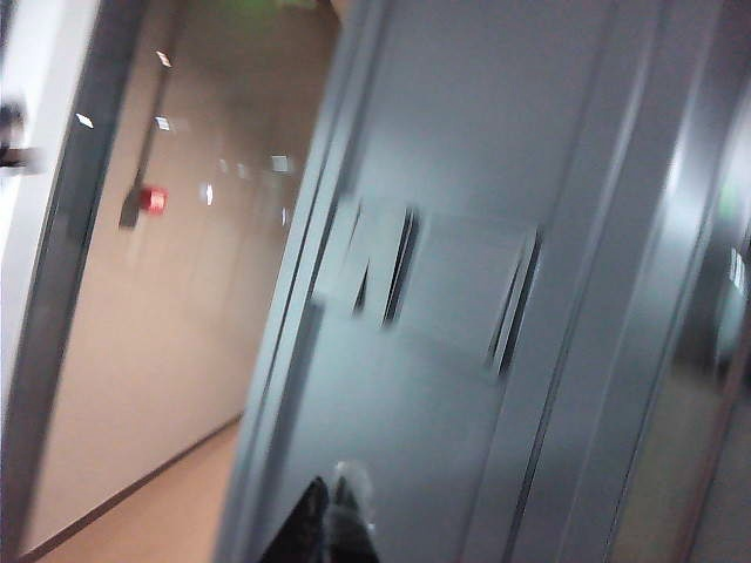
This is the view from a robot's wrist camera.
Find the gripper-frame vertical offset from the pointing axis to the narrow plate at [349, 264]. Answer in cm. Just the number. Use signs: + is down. 12.3
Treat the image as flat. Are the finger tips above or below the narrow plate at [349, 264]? below
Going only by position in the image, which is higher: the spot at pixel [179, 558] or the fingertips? the fingertips
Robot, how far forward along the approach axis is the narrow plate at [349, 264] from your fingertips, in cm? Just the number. 29.5
